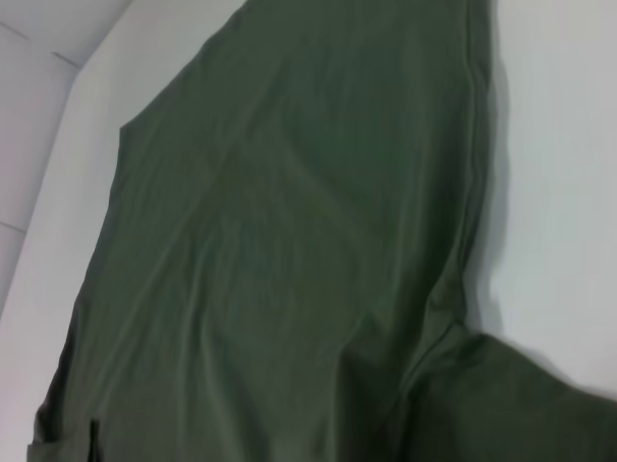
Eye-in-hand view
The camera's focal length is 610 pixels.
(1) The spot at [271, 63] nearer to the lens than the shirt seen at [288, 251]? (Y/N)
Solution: N
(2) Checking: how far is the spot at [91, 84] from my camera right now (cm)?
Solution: 109.6cm
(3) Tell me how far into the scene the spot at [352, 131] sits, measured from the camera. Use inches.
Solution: 15.1in
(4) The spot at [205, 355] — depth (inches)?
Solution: 16.3in
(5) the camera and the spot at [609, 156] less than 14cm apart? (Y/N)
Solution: N
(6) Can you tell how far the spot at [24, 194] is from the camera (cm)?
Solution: 108.4cm
